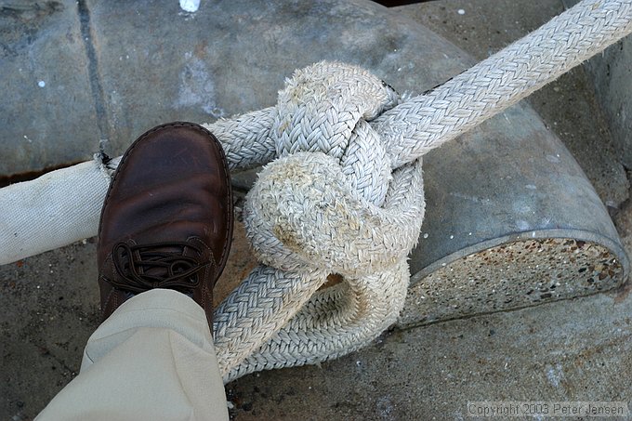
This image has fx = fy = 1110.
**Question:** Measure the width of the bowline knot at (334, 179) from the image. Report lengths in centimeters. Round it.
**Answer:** 13 centimeters.

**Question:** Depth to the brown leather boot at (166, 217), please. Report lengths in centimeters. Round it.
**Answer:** 95 centimeters.

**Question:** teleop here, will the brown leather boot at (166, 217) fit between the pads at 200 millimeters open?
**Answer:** Yes.

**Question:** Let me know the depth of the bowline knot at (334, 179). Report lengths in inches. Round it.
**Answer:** 34 inches.

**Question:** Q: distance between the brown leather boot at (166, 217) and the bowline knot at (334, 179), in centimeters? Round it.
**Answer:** 17 centimeters.

